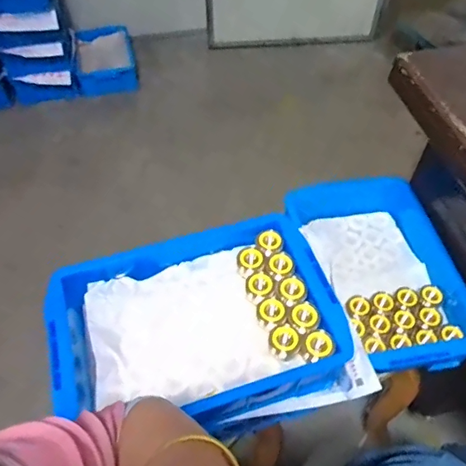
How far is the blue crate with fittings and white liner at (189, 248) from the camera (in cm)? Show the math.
Edge pixels: (50, 378), (337, 302)
Real size ≈ 40.3 cm
Size in pixels = √((337 - 50)² + (378 - 302)²) = 297 px
Focal length ≈ 450 px
Depth = focal length · real size / size in pixels = 450 · 40.3 / 297 = 61.1 cm
